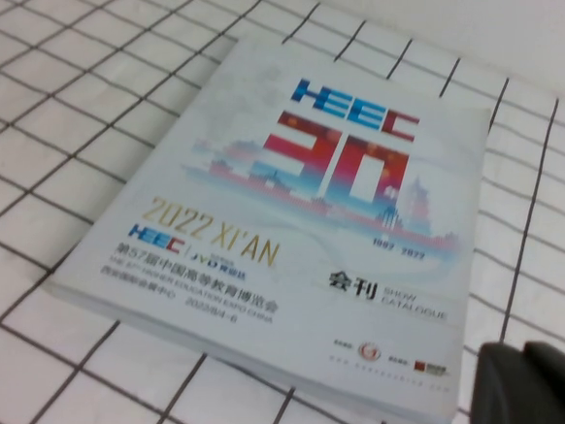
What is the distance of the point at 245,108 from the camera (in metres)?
0.45

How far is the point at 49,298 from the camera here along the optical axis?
31.9 centimetres

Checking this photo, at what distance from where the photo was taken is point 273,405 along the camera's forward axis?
0.30 metres

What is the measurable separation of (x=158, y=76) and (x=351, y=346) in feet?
0.91

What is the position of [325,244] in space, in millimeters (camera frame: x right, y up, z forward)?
(27, -20, 368)

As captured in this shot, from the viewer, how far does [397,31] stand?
61.3 cm

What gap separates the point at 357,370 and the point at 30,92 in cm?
30.4

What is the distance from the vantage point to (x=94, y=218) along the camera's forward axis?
36.5 cm

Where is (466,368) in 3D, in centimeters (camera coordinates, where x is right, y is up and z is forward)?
(10.7, -9.1, 34.2)

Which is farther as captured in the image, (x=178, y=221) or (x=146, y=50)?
(x=146, y=50)

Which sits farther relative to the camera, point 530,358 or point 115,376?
point 115,376

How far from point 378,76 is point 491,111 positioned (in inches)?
4.26

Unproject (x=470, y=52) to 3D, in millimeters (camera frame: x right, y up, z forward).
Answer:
(188, 159, 598)

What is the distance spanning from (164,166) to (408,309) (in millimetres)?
179

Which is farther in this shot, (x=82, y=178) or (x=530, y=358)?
(x=82, y=178)

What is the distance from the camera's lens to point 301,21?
0.59 meters

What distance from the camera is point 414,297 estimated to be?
1.142 feet

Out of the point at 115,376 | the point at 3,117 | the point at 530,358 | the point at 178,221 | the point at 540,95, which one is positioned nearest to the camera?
the point at 530,358

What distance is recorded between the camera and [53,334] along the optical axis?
30.6cm

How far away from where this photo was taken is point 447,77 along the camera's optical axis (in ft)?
1.88

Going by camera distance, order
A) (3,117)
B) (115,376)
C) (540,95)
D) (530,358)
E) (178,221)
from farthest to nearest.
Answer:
(540,95) → (3,117) → (178,221) → (115,376) → (530,358)

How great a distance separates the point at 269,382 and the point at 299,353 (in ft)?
0.07
